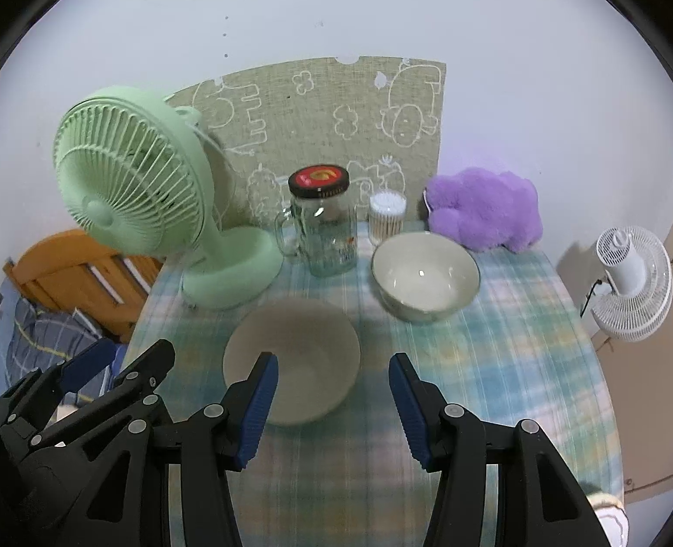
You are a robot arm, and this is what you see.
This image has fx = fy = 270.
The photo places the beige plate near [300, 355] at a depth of 27 cm.
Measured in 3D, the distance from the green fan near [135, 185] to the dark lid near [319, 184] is 19 cm.
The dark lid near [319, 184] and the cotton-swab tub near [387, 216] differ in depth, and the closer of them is the dark lid.
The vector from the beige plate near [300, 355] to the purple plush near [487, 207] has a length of 34 cm.
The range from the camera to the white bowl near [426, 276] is 33 cm.
